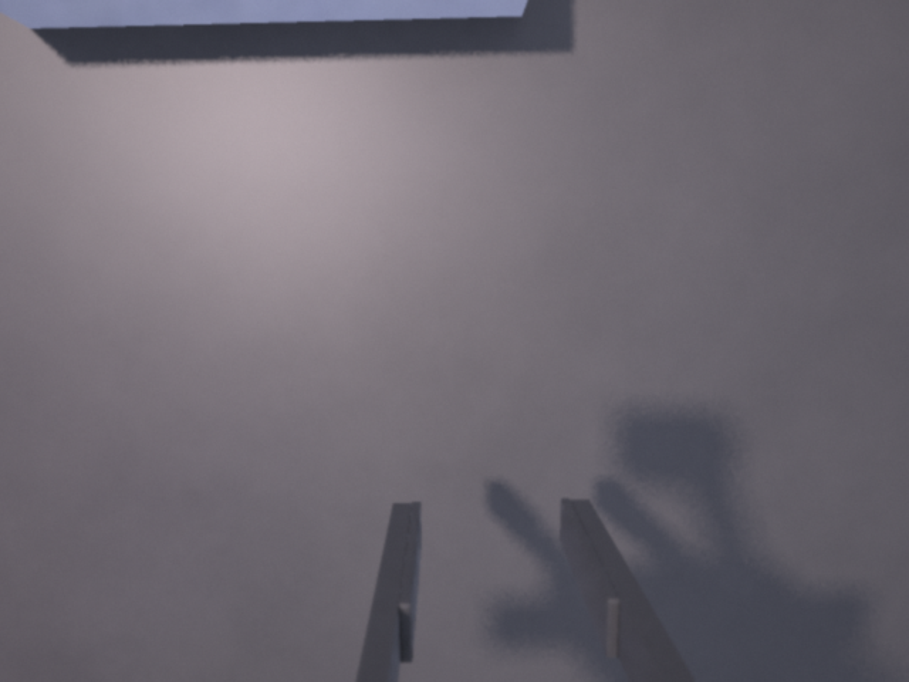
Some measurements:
Give the vertical distance between the gripper's pointing direction and the surface at <6, 107> in the hand-mounted camera view. Jog 4.4 in up.
What side-to-side motion aligns the claw with the surface at <594, 37>? From here, 1.6 in right.
Report the surface at <594, 37>'s offset above or below the gripper's aim line in the gripper's frame. Target offset 5.4 in up.
What advance is still needed to bring the fingertips level with the surface at <864, 414>? Estimated 3.2 in.
What lateral and vertical jog brings the TCP onto the line toward the surface at <864, 414>? Move 6.0 in right and 0.0 in up to align with the surface at <864, 414>.
